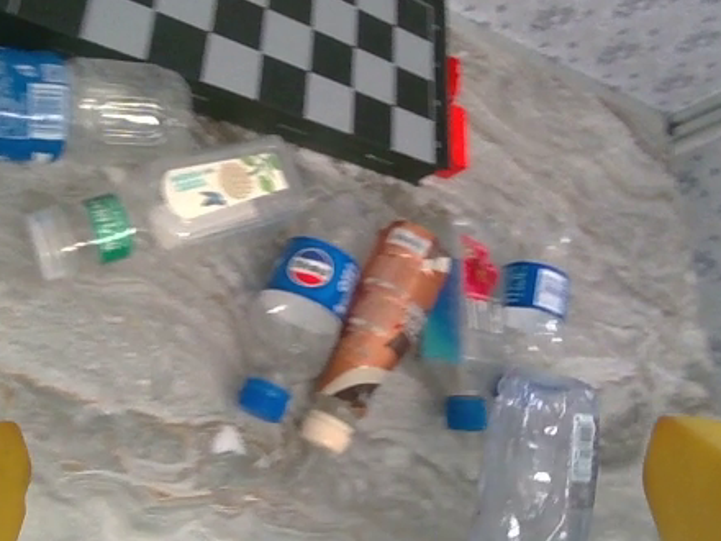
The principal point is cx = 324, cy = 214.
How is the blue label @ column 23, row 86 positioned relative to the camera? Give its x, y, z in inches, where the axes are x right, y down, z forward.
(-6.3, -2.7, 13.3)

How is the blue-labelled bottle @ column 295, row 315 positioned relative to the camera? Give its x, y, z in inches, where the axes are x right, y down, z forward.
(-0.7, 2.5, 15.8)

